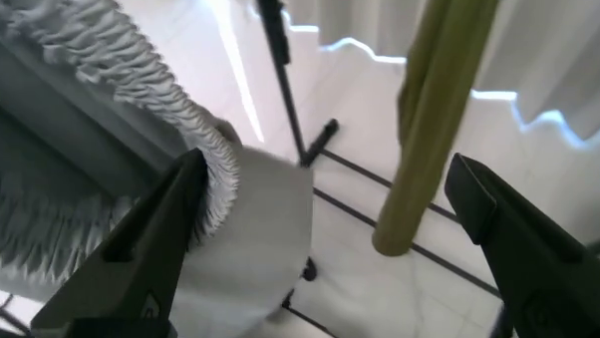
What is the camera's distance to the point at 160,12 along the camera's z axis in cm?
169.0

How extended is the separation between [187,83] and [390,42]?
876mm

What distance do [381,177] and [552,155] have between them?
57.8 centimetres

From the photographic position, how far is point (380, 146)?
1.149 meters

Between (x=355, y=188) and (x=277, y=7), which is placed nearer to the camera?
(x=277, y=7)

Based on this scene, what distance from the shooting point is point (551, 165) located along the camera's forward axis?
1033 mm

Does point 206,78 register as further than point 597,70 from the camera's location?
Yes

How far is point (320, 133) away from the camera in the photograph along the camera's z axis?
120.7 cm

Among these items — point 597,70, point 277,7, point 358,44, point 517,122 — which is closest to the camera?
point 277,7

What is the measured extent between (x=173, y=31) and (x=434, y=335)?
1.684 m

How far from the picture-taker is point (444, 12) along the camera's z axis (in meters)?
0.407

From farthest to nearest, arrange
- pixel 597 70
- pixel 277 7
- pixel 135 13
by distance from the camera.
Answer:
pixel 135 13, pixel 597 70, pixel 277 7

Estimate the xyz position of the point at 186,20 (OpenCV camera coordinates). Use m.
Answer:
(-0.573, -0.753, 1.627)

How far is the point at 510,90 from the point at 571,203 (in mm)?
431

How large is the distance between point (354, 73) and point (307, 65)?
0.670 ft

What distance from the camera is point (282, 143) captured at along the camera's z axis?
120.5cm

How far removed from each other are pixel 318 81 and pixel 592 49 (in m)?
0.867

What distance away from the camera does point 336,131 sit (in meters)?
1.193

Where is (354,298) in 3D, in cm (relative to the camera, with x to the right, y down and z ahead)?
(15.6, 37.2, 91.2)

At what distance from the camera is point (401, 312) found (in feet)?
2.892

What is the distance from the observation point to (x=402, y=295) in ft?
2.959

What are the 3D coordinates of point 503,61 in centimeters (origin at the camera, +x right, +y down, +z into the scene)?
(67.4, -35.6, 104.2)
